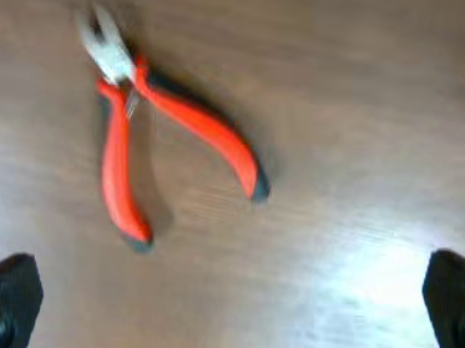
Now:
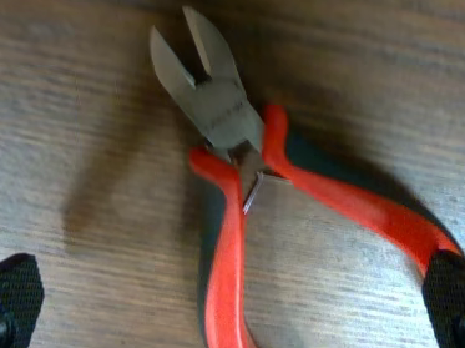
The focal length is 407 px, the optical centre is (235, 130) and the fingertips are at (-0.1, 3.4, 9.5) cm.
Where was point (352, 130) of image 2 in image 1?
[192, 78]
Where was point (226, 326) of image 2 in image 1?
[116, 186]
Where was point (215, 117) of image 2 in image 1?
[110, 63]
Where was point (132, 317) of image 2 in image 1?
[64, 187]
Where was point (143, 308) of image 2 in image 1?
[70, 182]
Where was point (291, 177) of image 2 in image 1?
[152, 99]
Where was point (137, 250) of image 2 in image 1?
[68, 143]
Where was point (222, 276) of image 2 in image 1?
[113, 153]
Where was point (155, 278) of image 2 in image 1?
[77, 162]
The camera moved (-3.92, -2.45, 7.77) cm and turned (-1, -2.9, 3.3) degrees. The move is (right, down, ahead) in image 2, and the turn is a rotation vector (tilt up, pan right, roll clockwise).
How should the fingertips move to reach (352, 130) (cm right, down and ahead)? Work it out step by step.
Match in image 1: (192, 78)
Lens distortion: small
With the camera's turn undone = (192, 78) rotated by (1, 2.9, -3.3) degrees = (210, 73)
Parallax in x = 210 - 352 = -142 px
Pixels from centre = 210 - 235 = -25 px
Depth = (focal length · move right - pixels from centre · move ahead) / parallax = (407 · (-3.92) - (-25) · 7.77) / (-142) = (-1595.44 - (-194.25)) / (-142) = -1401.19 / (-142) = 9.9 cm
Right of the camera = (x - centre x) · depth / focal length = (352 - 235) · 9.9 / 407 = 2.8 cm
Down from the camera = (y - centre y) · depth / focal length = (130 - 130) · 9.9 / 407 = 0.0 cm
Offset = (right, down, depth) - fingertips = (2.8, 0.0, 9.9) - (-0.1, 3.4, 9.5) = (2.9, -3.4, 0.4) cm
Between the fingers? no
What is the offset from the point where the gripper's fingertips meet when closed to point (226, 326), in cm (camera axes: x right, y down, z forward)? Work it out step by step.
Match in image 1: (116, 186)
Lens distortion: small
With the camera's turn undone = (116, 186) rotated by (1, 2.9, -3.3) degrees = (141, 184)
Parallax in y = 184 - 326 = -142 px
Pixels from centre = 184 - 130 = 54 px
Depth = (focal length · move down - pixels from centre · move ahead) / parallax = (407 · (-2.45) - 54 · 7.77) / (-142) = (-997.15 - 419.58) / (-142) = -1416.73 / (-142) = 10.0 cm
Right of the camera = (x - centre x) · depth / focal length = (226 - 235) · 10.0 / 407 = -0.2 cm
Down from the camera = (y - centre y) · depth / focal length = (326 - 130) · 10.0 / 407 = 4.8 cm
Offset = (right, down, depth) - fingertips = (-0.2, 4.8, 10.0) - (-0.1, 3.4, 9.5) = (-0.1, 1.4, 0.5) cm
Between the fingers? maybe
